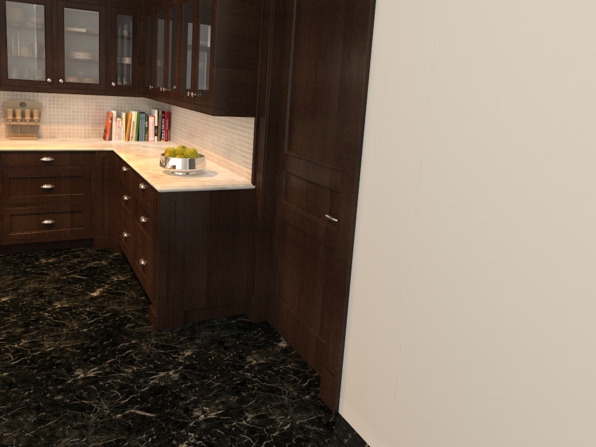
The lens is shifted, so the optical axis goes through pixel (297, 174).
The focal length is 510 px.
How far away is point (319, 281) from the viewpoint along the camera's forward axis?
2.83 m

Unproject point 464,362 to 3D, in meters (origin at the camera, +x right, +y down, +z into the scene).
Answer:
(0.58, 0.65, 1.78)

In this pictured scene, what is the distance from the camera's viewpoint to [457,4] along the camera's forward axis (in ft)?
5.82

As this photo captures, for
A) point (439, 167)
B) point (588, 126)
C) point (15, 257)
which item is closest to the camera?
point (588, 126)

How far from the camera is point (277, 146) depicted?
3.21 metres

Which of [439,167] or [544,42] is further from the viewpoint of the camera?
[439,167]

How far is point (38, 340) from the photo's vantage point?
2982mm

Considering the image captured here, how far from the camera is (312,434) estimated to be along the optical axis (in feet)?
7.70

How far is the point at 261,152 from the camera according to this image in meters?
3.23

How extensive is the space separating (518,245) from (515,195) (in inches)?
6.0

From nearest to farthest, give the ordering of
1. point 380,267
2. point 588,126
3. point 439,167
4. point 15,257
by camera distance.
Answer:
point 588,126
point 439,167
point 380,267
point 15,257

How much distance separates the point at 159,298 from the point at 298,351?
916 mm

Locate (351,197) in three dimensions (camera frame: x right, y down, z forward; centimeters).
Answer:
(24, 10, 233)

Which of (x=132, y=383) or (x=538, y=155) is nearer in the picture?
(x=538, y=155)

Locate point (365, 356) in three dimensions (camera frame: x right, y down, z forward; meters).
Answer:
(0.30, 0.81, 2.31)

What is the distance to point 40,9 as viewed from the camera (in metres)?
4.31

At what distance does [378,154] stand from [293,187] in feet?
3.19

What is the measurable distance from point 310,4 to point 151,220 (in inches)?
65.5

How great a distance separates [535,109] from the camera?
151 cm

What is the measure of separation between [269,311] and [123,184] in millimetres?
1695

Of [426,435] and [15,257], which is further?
[15,257]

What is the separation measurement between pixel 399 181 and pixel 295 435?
126cm

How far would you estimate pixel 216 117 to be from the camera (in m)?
3.96
